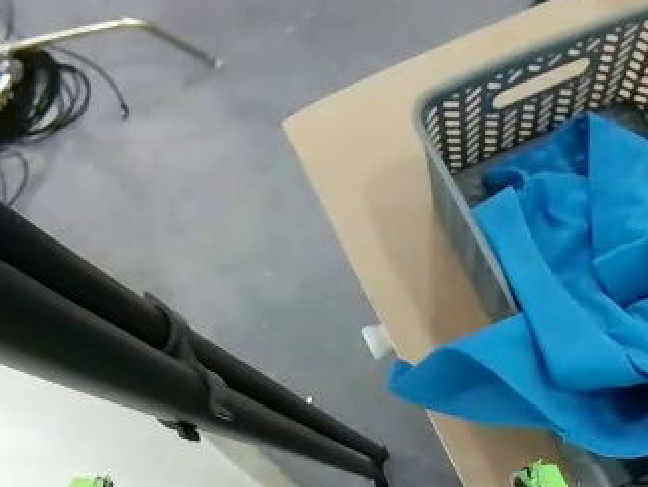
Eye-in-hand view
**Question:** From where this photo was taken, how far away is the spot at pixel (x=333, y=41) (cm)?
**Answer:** 171

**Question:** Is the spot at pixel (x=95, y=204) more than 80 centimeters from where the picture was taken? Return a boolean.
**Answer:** true

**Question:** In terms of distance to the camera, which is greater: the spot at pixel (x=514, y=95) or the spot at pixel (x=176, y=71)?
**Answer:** spot at pixel (x=176, y=71)

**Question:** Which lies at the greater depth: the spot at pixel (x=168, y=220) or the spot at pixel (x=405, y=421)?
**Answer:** spot at pixel (x=168, y=220)

